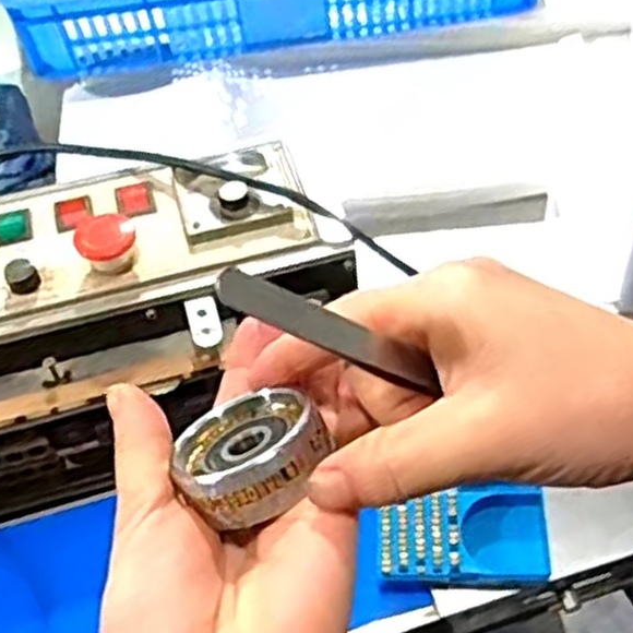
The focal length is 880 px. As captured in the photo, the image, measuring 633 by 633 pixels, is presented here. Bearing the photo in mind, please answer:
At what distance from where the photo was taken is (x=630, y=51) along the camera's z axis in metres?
0.928

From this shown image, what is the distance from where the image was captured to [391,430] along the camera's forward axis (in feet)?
0.779

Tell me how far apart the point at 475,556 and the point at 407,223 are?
0.508 metres

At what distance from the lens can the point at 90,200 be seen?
614mm

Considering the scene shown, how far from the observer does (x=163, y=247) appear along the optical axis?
58.1 centimetres

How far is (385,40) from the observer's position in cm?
102.9

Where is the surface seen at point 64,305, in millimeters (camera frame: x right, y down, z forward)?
(-158, -6, 565)

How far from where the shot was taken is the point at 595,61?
95.9cm

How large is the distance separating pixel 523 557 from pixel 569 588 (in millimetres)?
57

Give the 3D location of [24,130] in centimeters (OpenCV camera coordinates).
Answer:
(-32.8, -20.9, 102.2)

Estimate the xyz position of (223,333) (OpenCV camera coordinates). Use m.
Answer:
(-0.058, 0.011, 0.554)

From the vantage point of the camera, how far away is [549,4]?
40.92 inches

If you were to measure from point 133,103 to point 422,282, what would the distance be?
2.763ft

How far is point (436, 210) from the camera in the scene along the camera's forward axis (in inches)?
36.68

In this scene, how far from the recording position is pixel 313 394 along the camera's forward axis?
29.0 centimetres

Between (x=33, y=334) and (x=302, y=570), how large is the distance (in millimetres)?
376

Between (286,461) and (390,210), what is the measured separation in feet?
2.312

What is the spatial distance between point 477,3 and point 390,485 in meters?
0.884
